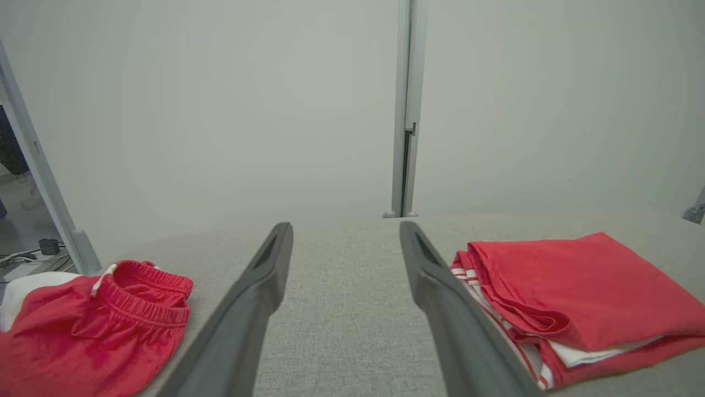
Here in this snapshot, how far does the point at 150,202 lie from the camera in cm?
78.8

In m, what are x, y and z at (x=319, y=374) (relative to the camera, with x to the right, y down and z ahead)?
(-0.027, 0.136, 0.224)

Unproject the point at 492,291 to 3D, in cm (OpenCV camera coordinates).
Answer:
(13.9, 7.9, 26.6)

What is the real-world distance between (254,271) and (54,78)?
0.977 metres

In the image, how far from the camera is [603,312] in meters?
0.221

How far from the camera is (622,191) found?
845 mm

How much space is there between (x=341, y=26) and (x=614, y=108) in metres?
0.794

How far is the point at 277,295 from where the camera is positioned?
8.3 centimetres

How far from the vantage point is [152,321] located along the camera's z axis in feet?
0.756

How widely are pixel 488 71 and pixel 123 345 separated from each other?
864 millimetres

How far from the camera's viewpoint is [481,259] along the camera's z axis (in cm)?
29.0

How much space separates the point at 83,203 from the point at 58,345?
832 millimetres

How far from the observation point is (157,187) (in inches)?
30.40

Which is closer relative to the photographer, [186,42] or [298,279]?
[298,279]

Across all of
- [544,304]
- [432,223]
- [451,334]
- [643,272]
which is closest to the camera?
[451,334]

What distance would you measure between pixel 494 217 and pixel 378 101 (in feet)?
1.393

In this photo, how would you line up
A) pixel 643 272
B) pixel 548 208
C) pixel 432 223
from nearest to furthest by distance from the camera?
pixel 643 272, pixel 432 223, pixel 548 208

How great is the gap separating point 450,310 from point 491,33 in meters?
0.817

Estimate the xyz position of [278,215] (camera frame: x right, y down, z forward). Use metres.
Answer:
(-0.226, 0.011, 0.834)

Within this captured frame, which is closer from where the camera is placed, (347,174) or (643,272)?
(643,272)

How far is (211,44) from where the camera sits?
63.9 cm

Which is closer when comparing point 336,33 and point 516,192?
point 336,33

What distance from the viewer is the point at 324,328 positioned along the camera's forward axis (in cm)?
26.6
